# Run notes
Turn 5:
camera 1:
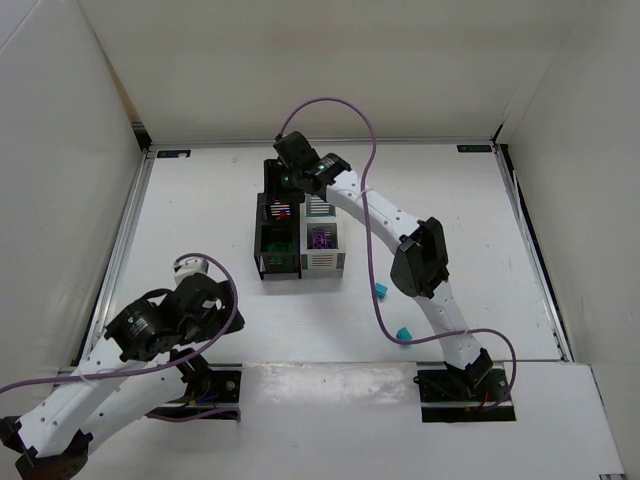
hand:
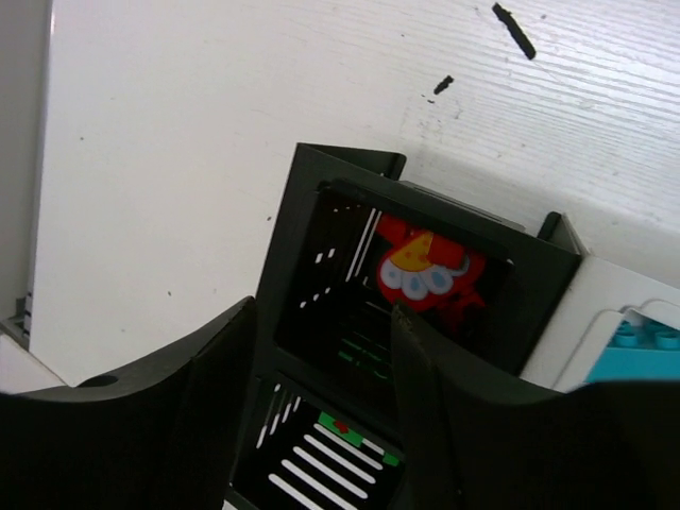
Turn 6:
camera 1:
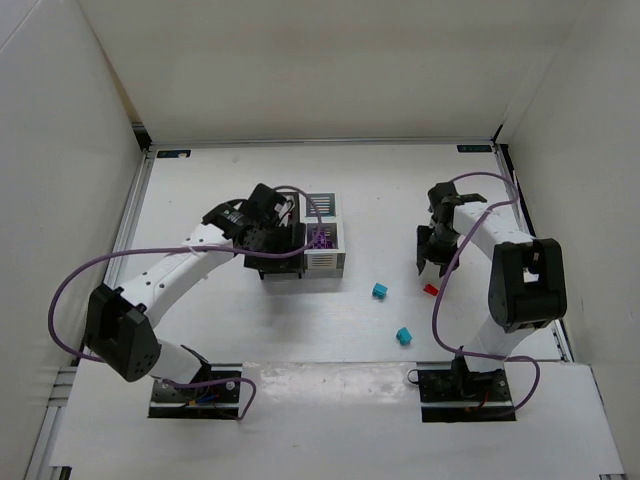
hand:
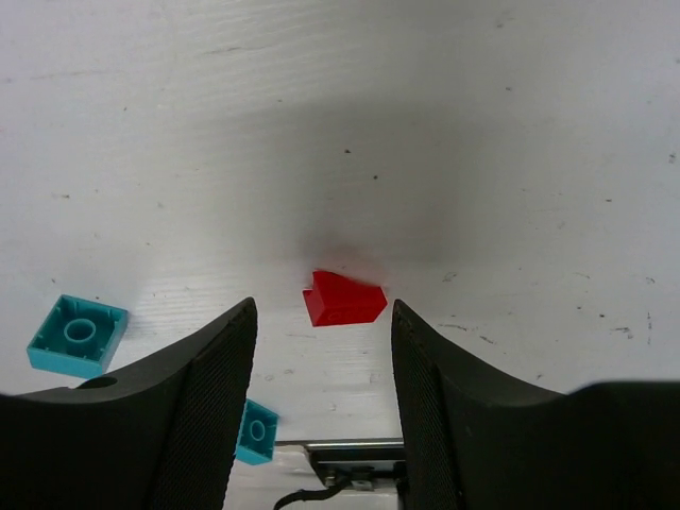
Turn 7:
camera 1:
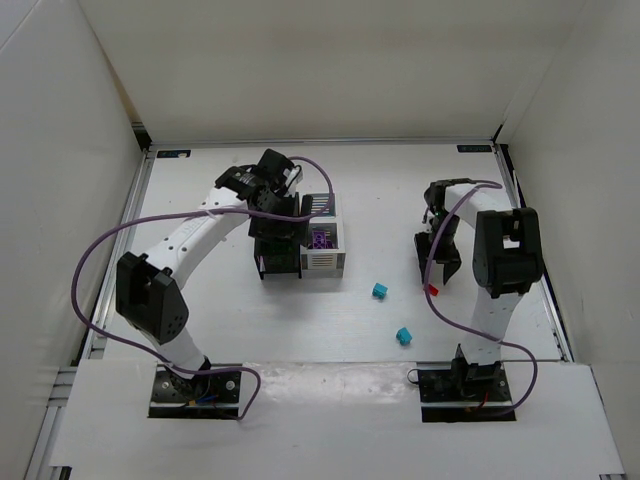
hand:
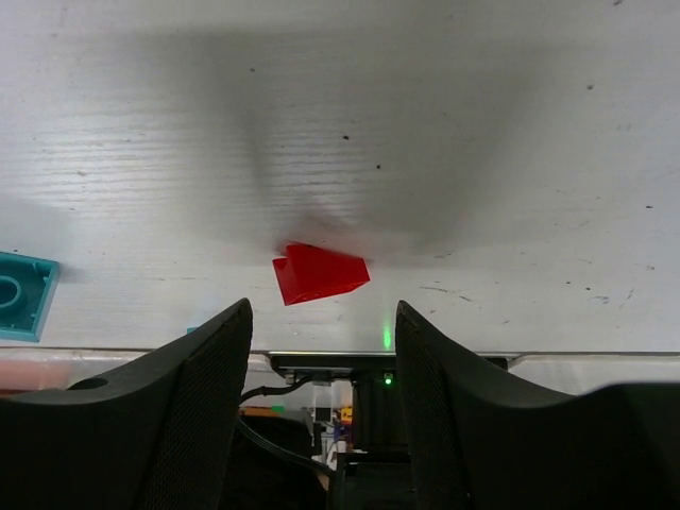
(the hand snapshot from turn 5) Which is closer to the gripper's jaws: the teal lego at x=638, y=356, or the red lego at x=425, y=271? The red lego
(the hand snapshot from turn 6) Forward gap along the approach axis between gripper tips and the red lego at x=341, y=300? ~0.019 m
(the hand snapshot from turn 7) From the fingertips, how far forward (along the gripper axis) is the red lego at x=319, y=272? ~0.014 m
